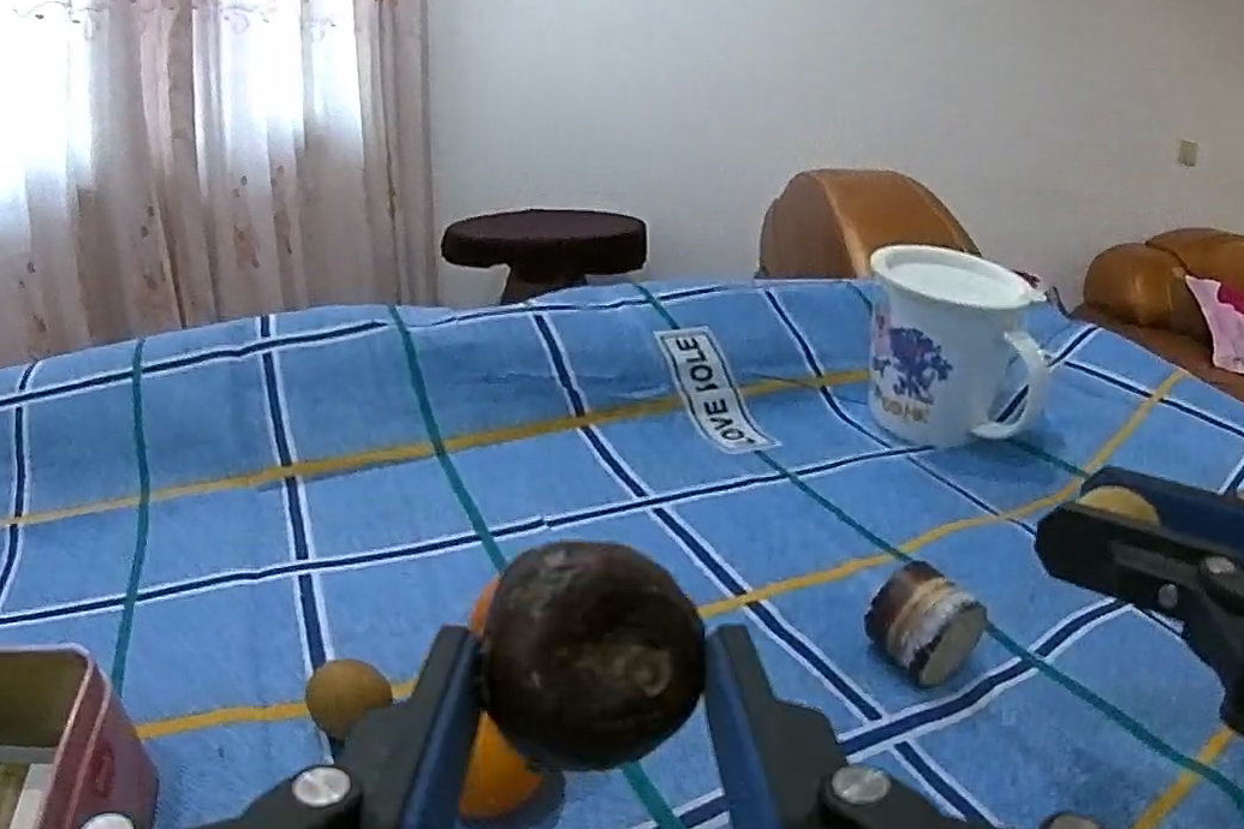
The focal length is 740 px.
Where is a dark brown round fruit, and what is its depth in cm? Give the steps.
Pixel: (596, 645)
Opposite edges: (593, 542), (593, 768)
Apparent span = 768 - 542 = 226 px
Real span ~ 3.7 cm
Distance from the camera = focal length * real span / apparent span = 740 * 3.7 / 226 = 12.1 cm
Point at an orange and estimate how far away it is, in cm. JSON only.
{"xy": [503, 781], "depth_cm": 17.1}
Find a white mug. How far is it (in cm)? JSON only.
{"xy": [950, 314], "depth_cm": 34.5}
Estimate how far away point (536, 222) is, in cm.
215.1
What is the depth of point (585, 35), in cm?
217.7
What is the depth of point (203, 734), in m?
0.200
